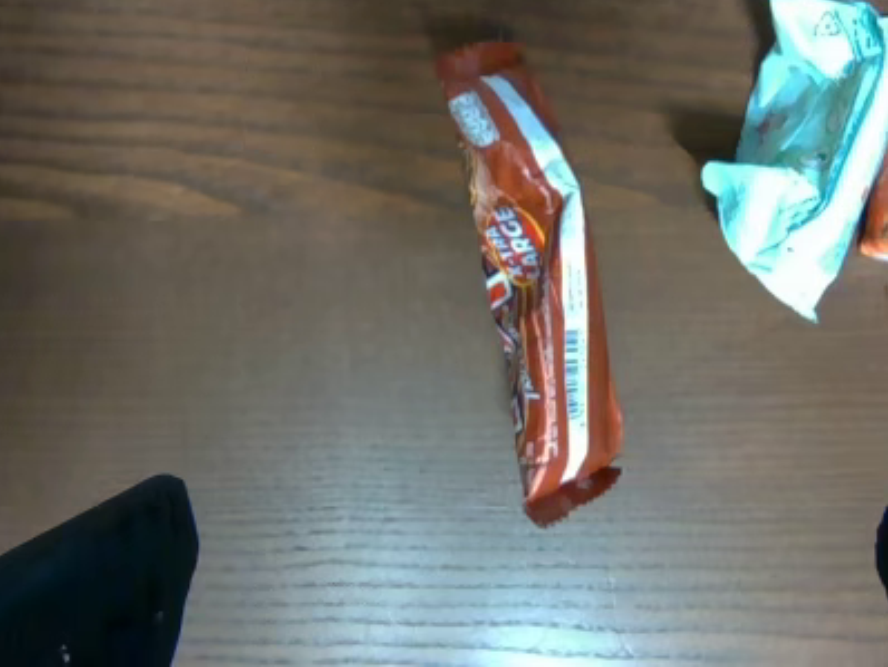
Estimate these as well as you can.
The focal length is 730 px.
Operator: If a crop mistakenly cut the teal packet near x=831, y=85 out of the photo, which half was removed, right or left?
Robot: Right.
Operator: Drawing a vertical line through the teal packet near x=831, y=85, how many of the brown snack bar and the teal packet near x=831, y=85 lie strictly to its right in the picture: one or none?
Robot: None.
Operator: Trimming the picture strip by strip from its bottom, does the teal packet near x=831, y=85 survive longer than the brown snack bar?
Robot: Yes.
